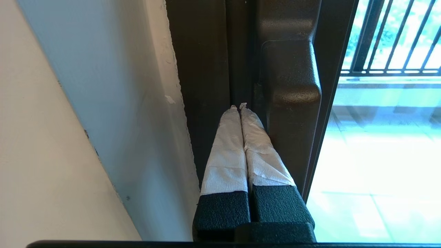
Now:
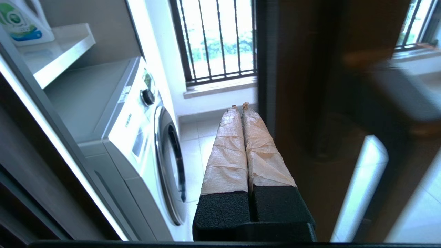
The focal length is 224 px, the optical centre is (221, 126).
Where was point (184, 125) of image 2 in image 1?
hidden
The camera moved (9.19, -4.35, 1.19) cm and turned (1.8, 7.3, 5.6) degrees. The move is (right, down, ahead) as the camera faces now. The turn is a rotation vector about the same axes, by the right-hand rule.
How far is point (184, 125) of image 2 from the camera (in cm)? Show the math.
Match in image 1: hidden, so can't triangulate
Depth by eye ≈ 226.5 cm
